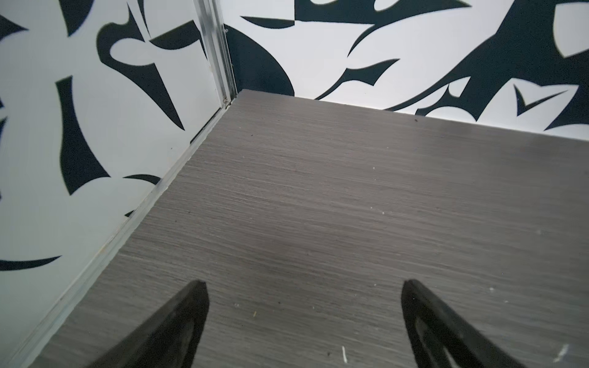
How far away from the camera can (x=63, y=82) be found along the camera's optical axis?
0.212m

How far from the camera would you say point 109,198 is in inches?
10.87

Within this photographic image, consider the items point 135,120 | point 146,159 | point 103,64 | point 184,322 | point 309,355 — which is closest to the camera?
point 184,322

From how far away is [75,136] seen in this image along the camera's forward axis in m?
0.230

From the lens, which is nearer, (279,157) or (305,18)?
(279,157)

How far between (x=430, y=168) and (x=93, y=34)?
462 mm

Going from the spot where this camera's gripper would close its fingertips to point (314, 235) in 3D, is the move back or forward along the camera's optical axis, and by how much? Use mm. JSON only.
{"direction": "forward", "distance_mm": 146}

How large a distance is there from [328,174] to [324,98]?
0.226 metres

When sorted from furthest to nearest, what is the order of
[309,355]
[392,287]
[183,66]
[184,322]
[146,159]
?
[183,66]
[146,159]
[392,287]
[309,355]
[184,322]

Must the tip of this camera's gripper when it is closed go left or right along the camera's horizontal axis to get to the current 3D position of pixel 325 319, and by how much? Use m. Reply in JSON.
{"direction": "right", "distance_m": 0.022}

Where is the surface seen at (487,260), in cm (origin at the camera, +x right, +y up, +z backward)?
(20.4, -8.8, -22.7)

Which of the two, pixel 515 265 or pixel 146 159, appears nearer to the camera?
pixel 515 265

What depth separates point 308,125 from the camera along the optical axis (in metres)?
0.377

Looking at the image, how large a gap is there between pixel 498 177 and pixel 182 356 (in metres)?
0.415

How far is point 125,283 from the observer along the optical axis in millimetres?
203

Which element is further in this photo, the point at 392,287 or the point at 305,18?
the point at 305,18

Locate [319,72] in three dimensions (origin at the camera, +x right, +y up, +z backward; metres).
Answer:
(0.036, 0.200, -0.425)

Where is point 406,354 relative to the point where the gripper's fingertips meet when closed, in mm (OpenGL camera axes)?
(89, -91, -79)

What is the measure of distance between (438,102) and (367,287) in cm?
38.4

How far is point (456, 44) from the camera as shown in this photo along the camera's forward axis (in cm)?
34.7

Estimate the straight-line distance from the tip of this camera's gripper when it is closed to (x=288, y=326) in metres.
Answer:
0.118

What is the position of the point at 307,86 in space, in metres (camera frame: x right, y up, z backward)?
(0.011, 0.183, -0.450)

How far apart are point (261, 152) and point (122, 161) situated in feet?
0.629

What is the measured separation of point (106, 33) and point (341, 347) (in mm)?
402

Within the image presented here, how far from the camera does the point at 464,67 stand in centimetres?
36.7

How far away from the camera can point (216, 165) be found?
309 millimetres

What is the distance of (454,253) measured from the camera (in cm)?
23.0
